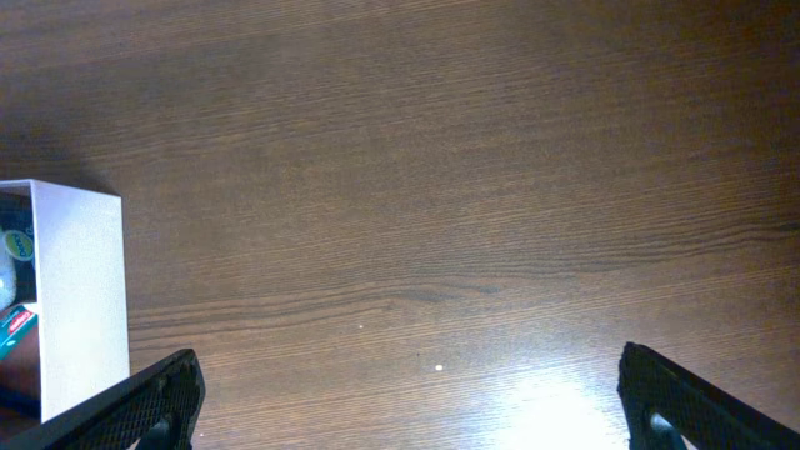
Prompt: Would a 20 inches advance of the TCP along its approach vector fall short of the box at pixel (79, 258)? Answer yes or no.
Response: No

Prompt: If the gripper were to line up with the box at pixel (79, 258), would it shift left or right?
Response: Left

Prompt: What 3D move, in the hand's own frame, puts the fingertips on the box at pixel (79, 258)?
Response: Left by 9.7 inches; down by 3.2 inches; forward by 7.8 inches

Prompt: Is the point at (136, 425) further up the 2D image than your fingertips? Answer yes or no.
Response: No

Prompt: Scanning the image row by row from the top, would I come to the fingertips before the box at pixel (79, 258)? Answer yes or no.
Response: No

